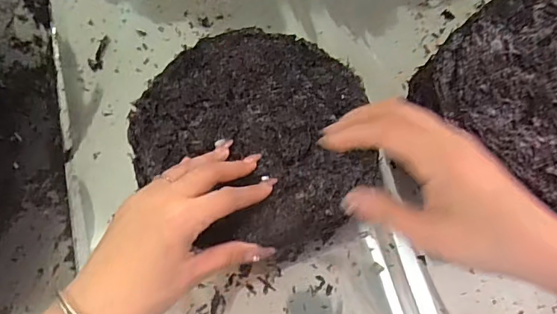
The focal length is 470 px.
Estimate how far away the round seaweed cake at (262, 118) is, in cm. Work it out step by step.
Endpoints: (133, 149), (377, 151)
Actual size ~ 20.9 cm
Apparent size = sqrt((377 - 133)**2 + (151 - 149)**2) = 244 px
Distance = focal length * actual size / apparent size = 470 * 20.9 / 244 = 40.3 cm
